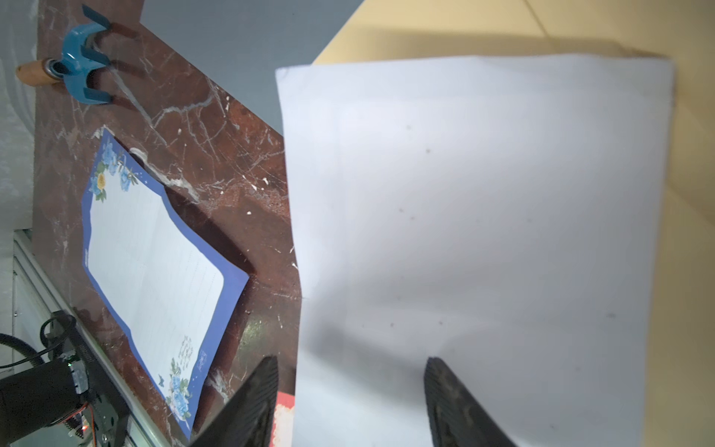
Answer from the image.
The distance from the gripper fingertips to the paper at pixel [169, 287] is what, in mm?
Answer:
195 mm
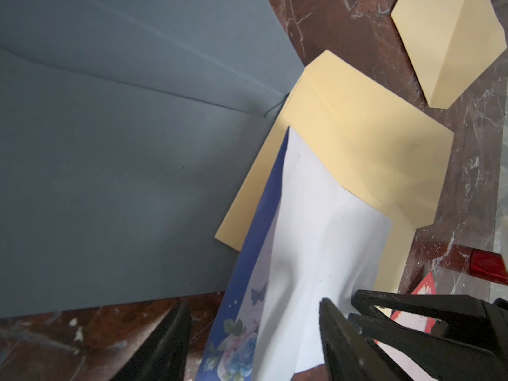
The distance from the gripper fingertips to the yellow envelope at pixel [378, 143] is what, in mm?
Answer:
156 mm
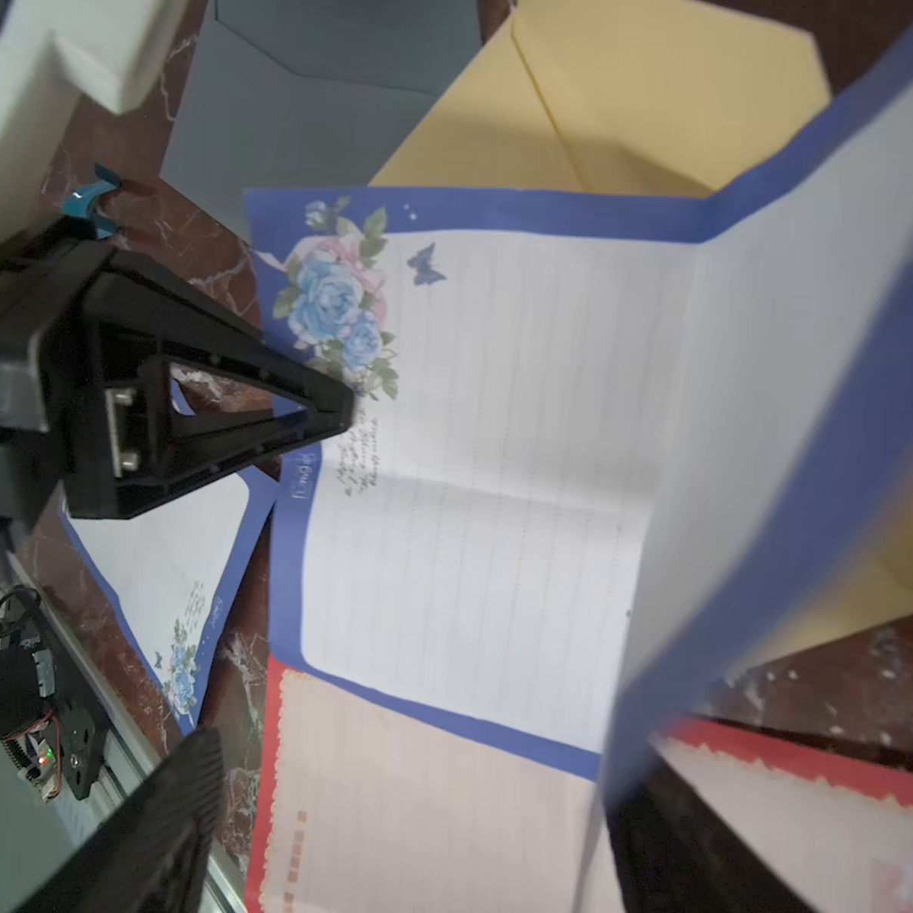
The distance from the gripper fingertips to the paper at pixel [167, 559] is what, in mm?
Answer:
277 mm
